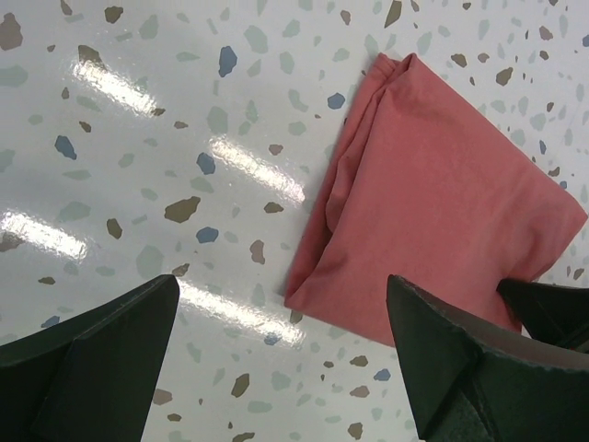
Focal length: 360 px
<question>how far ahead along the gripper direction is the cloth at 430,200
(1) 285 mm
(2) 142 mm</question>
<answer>(2) 142 mm</answer>
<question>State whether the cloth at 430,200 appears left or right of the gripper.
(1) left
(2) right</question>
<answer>(2) right</answer>
